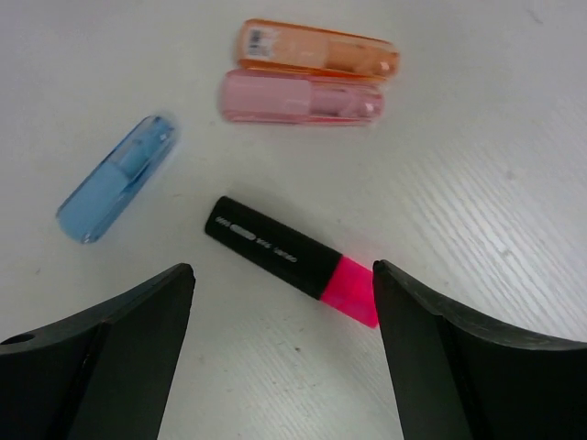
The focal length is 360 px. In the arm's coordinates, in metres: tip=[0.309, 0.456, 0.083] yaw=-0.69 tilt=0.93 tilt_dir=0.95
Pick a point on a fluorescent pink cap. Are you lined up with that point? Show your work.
Fluorescent pink cap: pixel (352, 288)
Going straight down, the gripper lands at: (292, 264)
Gap right in the picture: about 0.030 m
Gap up in the picture: about -0.013 m
Picture right, in the arm's axes = (cos(yaw), sin(yaw)) = (cos(-0.69), sin(-0.69)) = (0.771, -0.637)
Picture up, in the arm's axes = (-sin(yaw), cos(yaw)) = (0.637, 0.771)
Move = gap right * picture right + gap up * picture up = 0.030 * (0.771, -0.637) + (-0.013) * (0.637, 0.771) = (0.015, -0.029) m
Goal = tip + move = (0.309, 0.456) + (0.015, -0.029) = (0.324, 0.427) m
Length of the move = sqrt(0.015^2 + (-0.029)^2) = 0.033 m
Lined up (within 0.02 m)? 0.033 >= 0.02, so no
